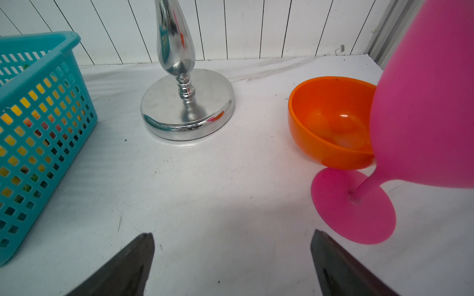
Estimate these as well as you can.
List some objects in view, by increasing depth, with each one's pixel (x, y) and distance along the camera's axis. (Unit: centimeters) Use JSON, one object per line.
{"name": "orange bowl", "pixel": [328, 117], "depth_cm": 21.5}
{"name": "silver metal stand", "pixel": [173, 108], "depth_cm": 24.3}

